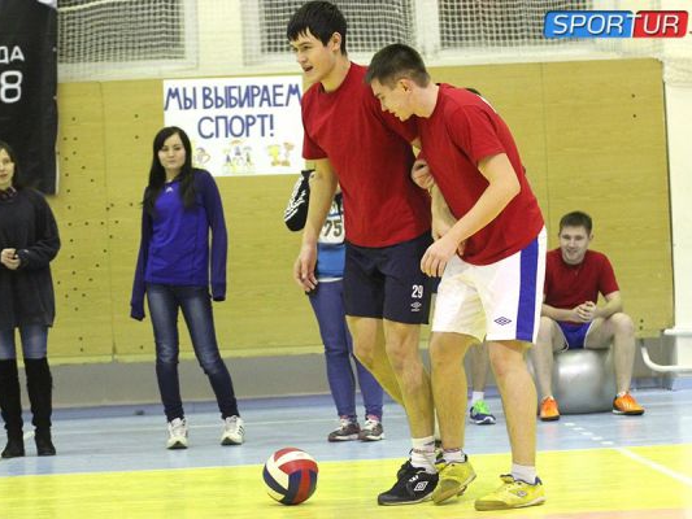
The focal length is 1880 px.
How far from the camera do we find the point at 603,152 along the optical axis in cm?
1594

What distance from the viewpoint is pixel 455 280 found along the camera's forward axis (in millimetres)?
7488

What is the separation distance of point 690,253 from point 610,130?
1242 millimetres

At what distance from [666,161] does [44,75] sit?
17.3ft

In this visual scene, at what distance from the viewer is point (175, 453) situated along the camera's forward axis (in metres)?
11.2

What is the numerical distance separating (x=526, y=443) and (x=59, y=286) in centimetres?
912

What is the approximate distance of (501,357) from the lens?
23.7ft

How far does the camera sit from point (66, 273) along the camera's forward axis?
1569 cm

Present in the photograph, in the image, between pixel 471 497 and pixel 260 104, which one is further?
pixel 260 104

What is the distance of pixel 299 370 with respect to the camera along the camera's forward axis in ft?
51.5

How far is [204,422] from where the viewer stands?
14.1 metres

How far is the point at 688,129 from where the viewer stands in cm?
1586

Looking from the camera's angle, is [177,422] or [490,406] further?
[490,406]

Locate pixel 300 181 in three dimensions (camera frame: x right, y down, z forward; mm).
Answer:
(-278, -481, 11490)

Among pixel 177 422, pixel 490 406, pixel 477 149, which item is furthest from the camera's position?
pixel 490 406

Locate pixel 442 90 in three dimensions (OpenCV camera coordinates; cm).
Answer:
(38, -66, 734)

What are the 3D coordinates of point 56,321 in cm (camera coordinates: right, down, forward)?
(-242, 51, 1566)

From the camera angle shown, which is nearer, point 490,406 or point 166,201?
point 166,201

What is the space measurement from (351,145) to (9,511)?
2131mm

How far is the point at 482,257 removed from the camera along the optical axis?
730 cm

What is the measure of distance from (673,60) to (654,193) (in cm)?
114

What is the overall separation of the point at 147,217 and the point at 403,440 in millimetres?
2132

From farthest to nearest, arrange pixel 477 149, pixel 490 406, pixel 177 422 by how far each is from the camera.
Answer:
pixel 490 406 > pixel 177 422 > pixel 477 149
